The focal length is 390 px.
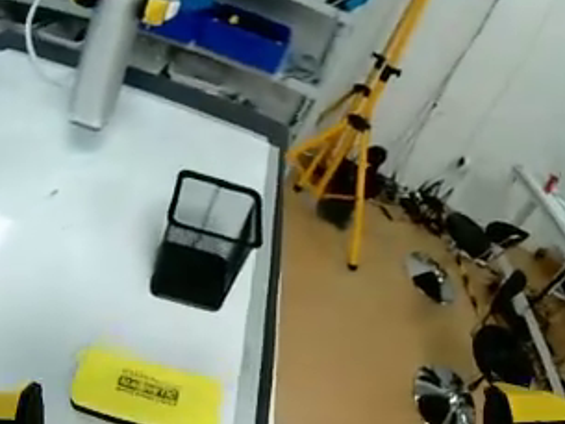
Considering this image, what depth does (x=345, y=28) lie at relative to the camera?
1.846m

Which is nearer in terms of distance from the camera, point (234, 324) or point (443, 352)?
point (234, 324)

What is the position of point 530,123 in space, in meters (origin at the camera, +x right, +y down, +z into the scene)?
(1.897, -0.684, 2.495)

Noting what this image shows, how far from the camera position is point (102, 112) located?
14.97 inches

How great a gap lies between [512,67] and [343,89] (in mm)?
1251

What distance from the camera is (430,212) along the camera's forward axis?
264.1cm

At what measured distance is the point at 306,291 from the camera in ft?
5.317

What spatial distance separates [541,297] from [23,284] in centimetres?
289.1

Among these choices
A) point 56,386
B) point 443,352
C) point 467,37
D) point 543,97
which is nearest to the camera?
point 56,386

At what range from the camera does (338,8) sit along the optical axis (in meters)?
1.667

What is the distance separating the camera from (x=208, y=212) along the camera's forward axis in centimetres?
37.1

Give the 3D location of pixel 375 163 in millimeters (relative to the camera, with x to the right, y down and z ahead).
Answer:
(533, -277, 2195)

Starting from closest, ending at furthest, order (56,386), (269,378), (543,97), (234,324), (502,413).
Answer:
(502,413)
(56,386)
(269,378)
(234,324)
(543,97)

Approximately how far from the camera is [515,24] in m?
2.074

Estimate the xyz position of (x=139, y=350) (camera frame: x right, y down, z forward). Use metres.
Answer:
(-0.119, 0.116, 0.297)

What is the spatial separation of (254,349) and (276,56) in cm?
163.5

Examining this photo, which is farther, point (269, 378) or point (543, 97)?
point (543, 97)

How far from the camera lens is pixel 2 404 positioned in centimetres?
6.7

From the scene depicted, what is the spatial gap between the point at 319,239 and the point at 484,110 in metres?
1.612

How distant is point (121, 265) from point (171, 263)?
60mm

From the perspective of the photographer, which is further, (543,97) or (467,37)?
(543,97)

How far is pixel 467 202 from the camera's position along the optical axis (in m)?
2.913

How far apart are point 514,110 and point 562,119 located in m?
0.522
